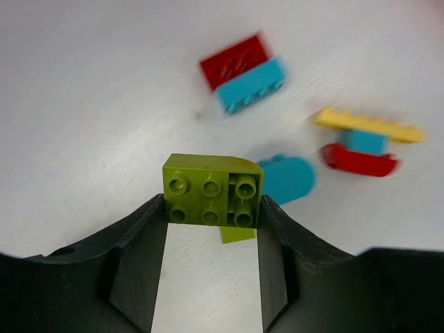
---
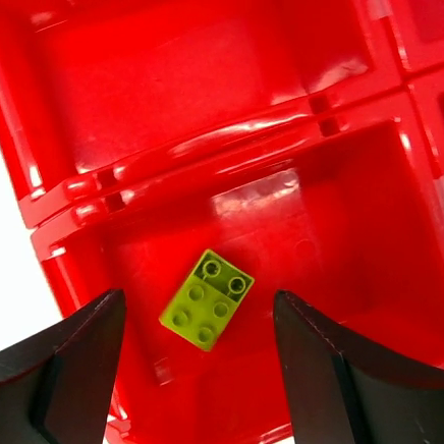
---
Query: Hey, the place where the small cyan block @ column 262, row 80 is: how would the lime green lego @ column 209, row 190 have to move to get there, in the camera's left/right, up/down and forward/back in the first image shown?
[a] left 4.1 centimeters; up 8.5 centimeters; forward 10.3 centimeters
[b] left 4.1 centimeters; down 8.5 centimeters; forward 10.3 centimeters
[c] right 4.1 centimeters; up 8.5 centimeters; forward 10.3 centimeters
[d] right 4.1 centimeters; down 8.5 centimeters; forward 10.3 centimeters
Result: c
